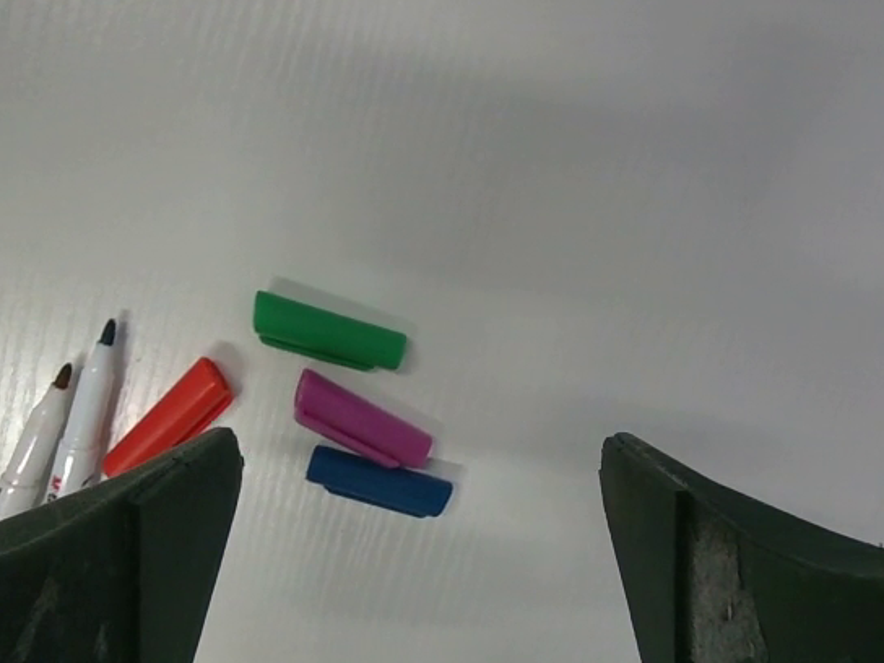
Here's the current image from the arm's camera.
- From the camera's view, which side of the red cap at x=202, y=394, right or left, is nearer to the gripper?
[A] left [B] right
- B
- Suppose someone pokes the red cap at x=202, y=394 so it slides right in the picture; does it go away from the centre or toward the centre of the frame?
[A] away from the centre [B] toward the centre
- B
- After a horizontal flip (left swapped with right), which half of the image would the green cap at x=293, y=327 be in, right or left?
[A] right [B] left
- A
